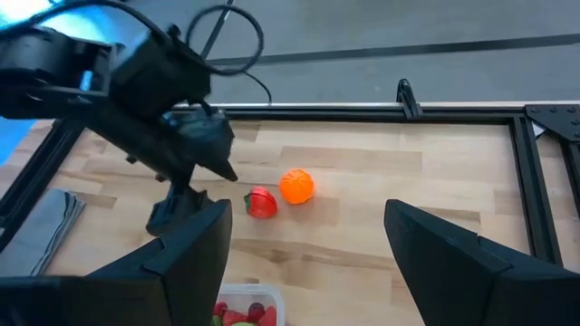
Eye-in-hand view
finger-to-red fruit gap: 327mm
